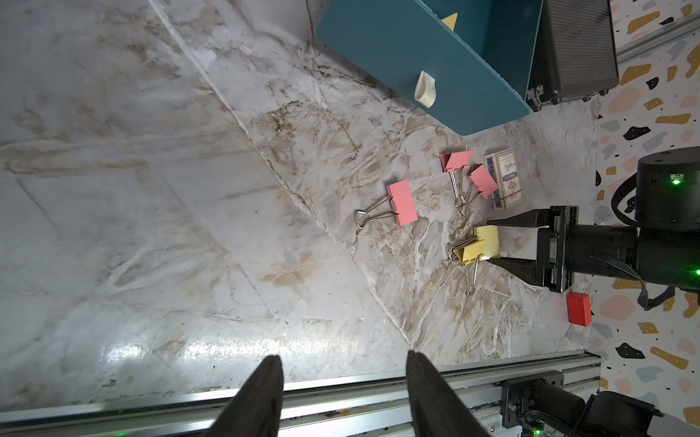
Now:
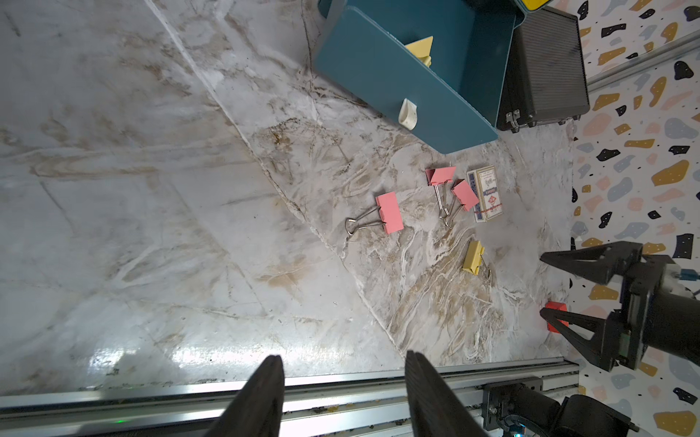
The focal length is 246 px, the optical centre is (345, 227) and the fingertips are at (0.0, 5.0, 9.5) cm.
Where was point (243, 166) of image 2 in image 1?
[241, 156]
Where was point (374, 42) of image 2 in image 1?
[387, 2]
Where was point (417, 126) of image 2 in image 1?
[436, 103]
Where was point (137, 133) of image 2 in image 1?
[122, 122]
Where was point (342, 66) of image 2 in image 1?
[349, 35]
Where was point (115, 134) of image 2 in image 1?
[97, 124]
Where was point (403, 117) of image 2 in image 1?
[420, 93]
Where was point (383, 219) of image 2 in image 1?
[395, 209]
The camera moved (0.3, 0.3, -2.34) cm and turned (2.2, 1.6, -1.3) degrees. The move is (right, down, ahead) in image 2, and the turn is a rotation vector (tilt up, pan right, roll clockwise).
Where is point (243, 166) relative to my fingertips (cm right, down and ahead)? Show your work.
Same point in image 1: (241, 156)
Lens distortion: small
With the camera's turn undone = (241, 156) rotated by (-2.2, -1.6, 1.3) degrees = (235, 163)
Disparity in x = 235 − 243 = -8 px, too small to triangulate
Depth ≈ 25.6 cm
Right of the camera ≈ -10.7 cm
Down from the camera ≈ -6.0 cm
From the fingertips = (right, down, depth) − fingertips = (-10.7, -6.0, 25.6) − (0.0, 5.0, 9.5) = (-10.7, -11.0, 16.1) cm
Between the fingers? no
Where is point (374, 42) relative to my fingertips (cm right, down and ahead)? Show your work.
Same point in image 1: (387, 2)
Lens distortion: small
With the camera's turn undone = (387, 2) rotated by (-2.2, -1.6, 1.3) degrees = (383, 21)
Disparity in y = 21 − 42 = -21 px
Pixels from centre = 21 − 227 = -206 px
Depth = (focal length × move down − pixels from centre × move ahead) / disparity = (246 × 0.3 − (-206) × (-2.34)) / (-21) = (73.8 − 482.04) / (-21) = -408.24 / (-21) = 19.4 cm
Right of the camera ≈ 2.2 cm
Down from the camera ≈ -13.7 cm
From the fingertips = (right, down, depth) − fingertips = (2.2, -13.7, 19.4) − (0.0, 5.0, 9.5) = (2.2, -18.7, 9.9) cm
Between the fingers? no
